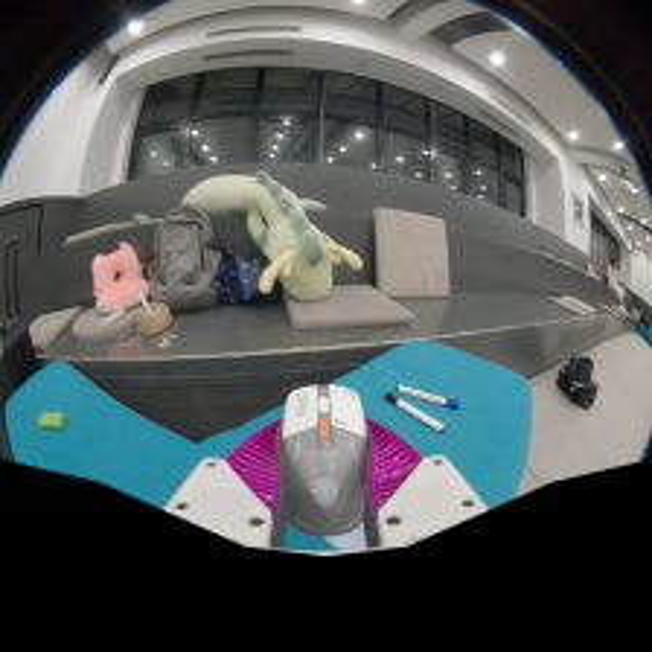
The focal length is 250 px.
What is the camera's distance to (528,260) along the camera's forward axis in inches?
64.26

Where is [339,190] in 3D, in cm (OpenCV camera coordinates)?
(9.1, -95.2, 163.0)

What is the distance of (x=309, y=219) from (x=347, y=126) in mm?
1974

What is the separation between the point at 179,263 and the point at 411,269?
43.34 inches

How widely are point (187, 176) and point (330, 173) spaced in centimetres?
99.7

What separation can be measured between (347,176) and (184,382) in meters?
1.666

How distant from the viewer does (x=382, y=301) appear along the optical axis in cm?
105.8

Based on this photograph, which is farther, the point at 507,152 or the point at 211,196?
the point at 507,152

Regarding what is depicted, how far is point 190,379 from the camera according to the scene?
2.108 feet

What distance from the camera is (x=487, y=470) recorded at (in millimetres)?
303

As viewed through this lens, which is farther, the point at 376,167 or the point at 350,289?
the point at 376,167

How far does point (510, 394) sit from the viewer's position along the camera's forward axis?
0.495 m

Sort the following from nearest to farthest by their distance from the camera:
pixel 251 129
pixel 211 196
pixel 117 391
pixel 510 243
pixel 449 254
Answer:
pixel 117 391 < pixel 211 196 < pixel 449 254 < pixel 251 129 < pixel 510 243

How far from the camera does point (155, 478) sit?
0.264 meters

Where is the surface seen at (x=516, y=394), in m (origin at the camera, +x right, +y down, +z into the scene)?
(0.482, 0.176, 0.491)

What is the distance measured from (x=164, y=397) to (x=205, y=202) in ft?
3.016

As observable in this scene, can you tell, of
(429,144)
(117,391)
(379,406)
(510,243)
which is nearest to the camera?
(379,406)

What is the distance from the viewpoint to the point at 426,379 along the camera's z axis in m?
0.569

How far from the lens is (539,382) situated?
117.4 centimetres

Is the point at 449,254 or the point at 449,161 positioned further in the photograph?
the point at 449,161

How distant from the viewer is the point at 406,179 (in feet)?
5.621

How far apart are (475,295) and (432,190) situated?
99.7 centimetres

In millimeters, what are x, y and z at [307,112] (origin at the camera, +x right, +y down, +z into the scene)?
(-205, -2274, 1986)
